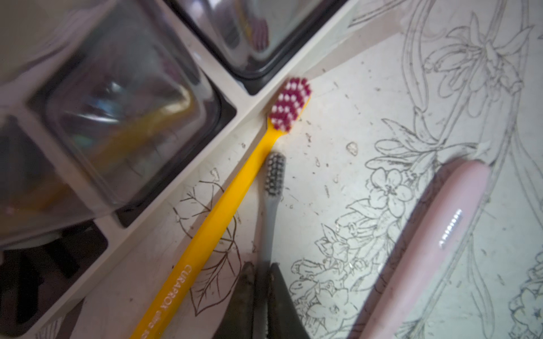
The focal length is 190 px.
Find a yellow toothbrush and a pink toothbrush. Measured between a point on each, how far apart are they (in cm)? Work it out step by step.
Yellow toothbrush: pixel (293, 99), depth ~ 8.3 cm
Pink toothbrush: pixel (440, 232), depth ~ 9.2 cm
Gap in the image plane ~ 9.2 cm
Depth gap = 9.2 - 8.3 = 0.9 cm
Distance = sqrt(gap in the image plane**2 + depth gap**2) = sqrt(9.2**2 + 0.9**2) = 9.2 cm
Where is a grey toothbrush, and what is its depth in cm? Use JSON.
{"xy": [276, 160], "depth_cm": 9.1}
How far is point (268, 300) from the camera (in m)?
0.083
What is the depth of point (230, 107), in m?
0.082
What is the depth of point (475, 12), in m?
0.094
